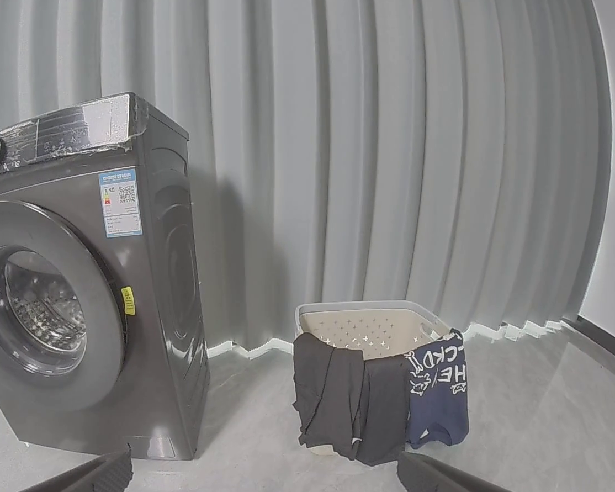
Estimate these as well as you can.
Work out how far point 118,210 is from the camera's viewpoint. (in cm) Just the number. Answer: 41.9
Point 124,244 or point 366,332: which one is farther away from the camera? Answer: point 366,332
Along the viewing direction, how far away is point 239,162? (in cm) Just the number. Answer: 95.7
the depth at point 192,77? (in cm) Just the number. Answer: 89.0
